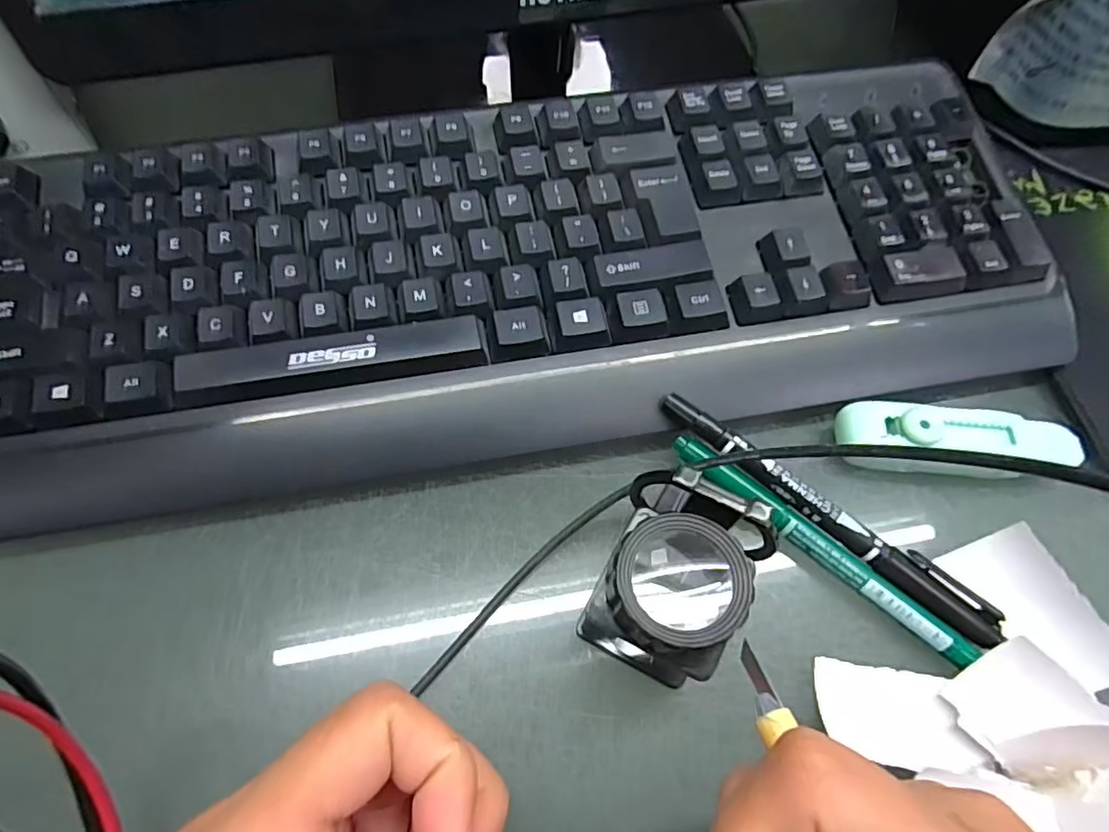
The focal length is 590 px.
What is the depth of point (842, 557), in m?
0.21
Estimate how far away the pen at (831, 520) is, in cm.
21.2
